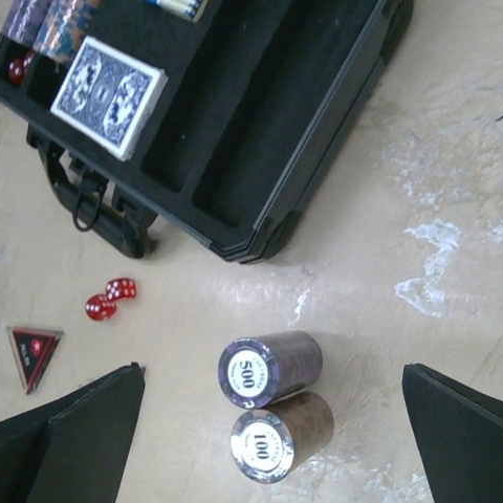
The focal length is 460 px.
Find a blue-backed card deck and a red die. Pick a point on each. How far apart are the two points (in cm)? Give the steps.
Blue-backed card deck: at (112, 86), depth ≈ 33.2 cm
Red die: at (122, 287), depth ≈ 37.0 cm
Gap across the image ≈ 15.0 cm
Depth gap = 37.0 − 33.2 = 3.8 cm
Straight-line distance = √(gap across the image² + depth gap²) = √(15.0² + 3.8²) = 15.5 cm
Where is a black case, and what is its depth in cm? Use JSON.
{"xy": [272, 67], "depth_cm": 29.7}
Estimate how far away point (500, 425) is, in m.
0.084
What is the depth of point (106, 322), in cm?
39.5
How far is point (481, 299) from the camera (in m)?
0.270
